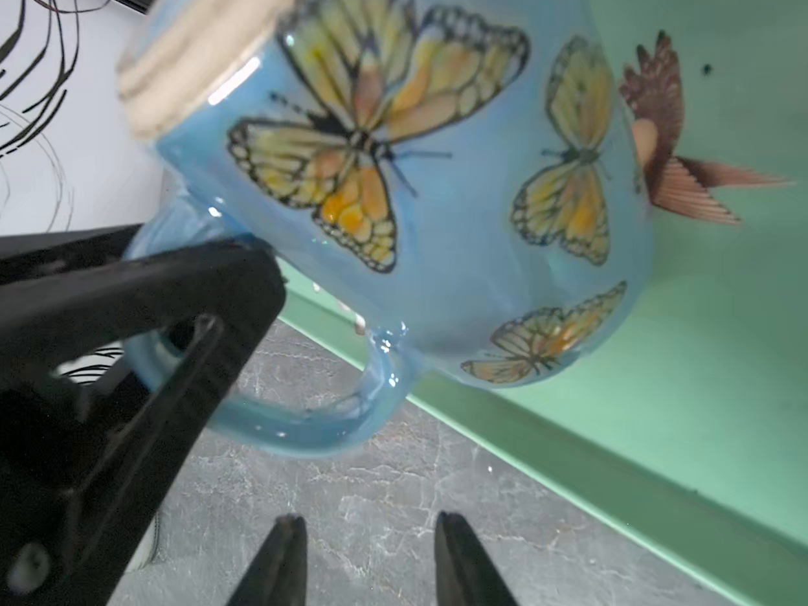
Input: Does the green tray at pixel 778,431 lie more than 0.2 m away from the gripper's fingertips in a direct line?
Options: No | Yes
Output: No
Input: Is the green tray at pixel 778,431 a place that the mug at pixel 368,86 reaches by moving closer to the camera or farther from the camera?
Options: farther | closer
Output: farther
Input: The mug at pixel 368,86 is the target. Which way does the green tray at pixel 778,431 have to move in the image to reach it, right or left?
Options: left | right
Output: left
Input: To drag the mug at pixel 368,86 across to the green tray at pixel 778,431, does it go up or down in the image?
Options: down | up
Output: down
